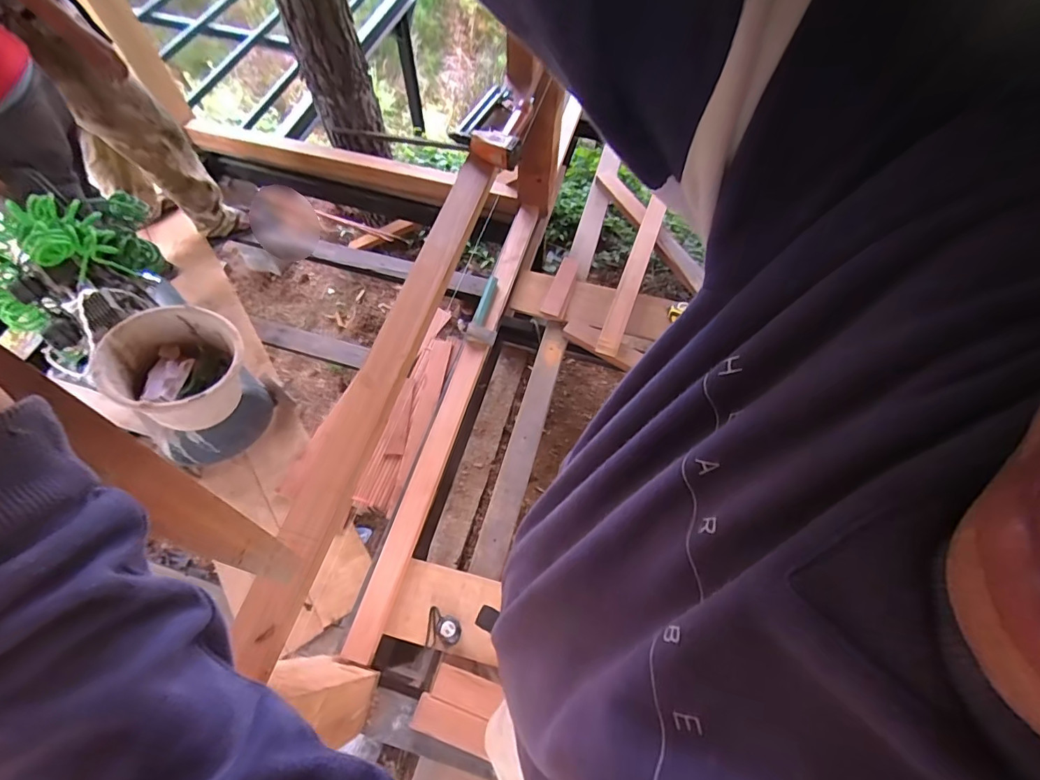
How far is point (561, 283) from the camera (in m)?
1.729
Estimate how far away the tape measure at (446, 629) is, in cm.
119.5
